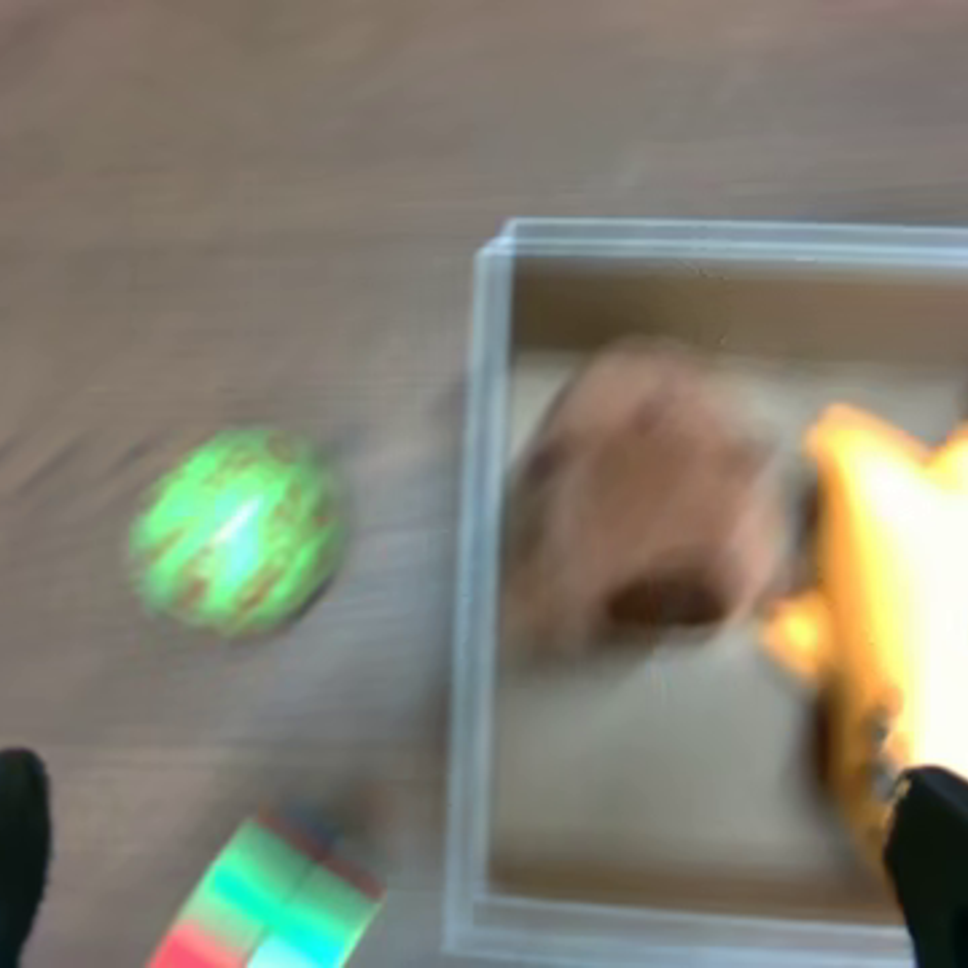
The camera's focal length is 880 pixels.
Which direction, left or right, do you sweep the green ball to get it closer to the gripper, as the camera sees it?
right

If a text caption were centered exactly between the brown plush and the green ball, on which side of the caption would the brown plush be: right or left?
right

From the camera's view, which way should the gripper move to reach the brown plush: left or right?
right

